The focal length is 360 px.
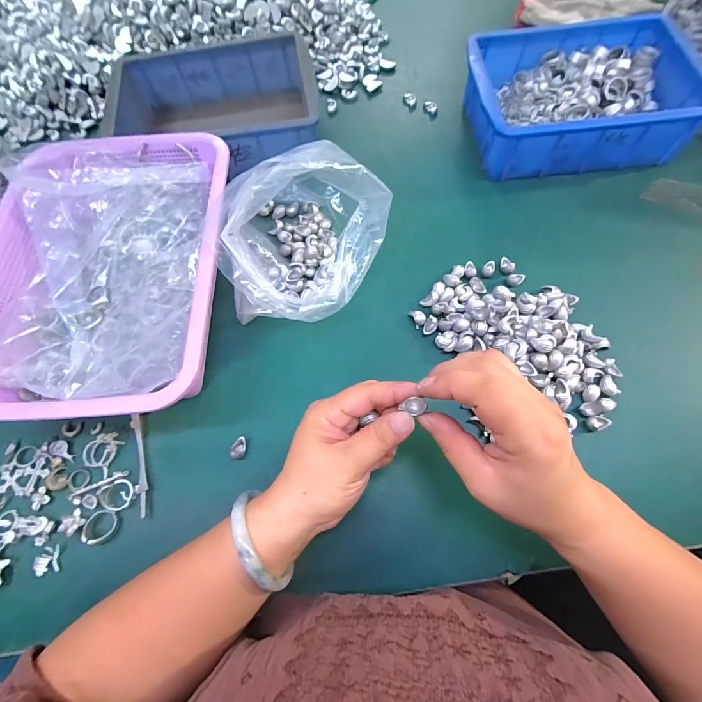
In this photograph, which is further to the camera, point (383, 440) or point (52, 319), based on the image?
point (52, 319)

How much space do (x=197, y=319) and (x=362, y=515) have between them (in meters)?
0.22

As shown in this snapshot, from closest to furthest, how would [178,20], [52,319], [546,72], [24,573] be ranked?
1. [24,573]
2. [52,319]
3. [546,72]
4. [178,20]

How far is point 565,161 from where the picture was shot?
1.372 ft

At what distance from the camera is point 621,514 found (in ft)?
0.70

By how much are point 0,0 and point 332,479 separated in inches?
38.51

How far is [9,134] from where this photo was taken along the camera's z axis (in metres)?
0.51

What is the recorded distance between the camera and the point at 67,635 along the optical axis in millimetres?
232

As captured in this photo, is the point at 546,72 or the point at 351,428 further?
the point at 546,72

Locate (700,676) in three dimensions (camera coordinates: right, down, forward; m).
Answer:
(0.193, 0.180, 0.198)

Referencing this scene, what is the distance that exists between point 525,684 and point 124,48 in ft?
2.59

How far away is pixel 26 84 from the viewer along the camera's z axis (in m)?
0.51

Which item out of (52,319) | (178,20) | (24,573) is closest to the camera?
(24,573)

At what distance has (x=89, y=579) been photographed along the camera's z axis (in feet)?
0.99

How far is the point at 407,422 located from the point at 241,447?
6.66 inches

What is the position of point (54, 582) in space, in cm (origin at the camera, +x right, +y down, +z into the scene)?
(-24.7, 19.3, 29.7)

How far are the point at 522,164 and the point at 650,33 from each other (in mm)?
230

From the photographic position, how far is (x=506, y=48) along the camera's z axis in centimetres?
44.7

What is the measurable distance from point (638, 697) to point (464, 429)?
145 millimetres

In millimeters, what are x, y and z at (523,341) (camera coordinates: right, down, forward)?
(155, -9, 322)

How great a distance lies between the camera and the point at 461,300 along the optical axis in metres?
0.37

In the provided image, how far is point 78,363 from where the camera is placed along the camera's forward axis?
326 mm

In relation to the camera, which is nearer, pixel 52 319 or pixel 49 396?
pixel 49 396
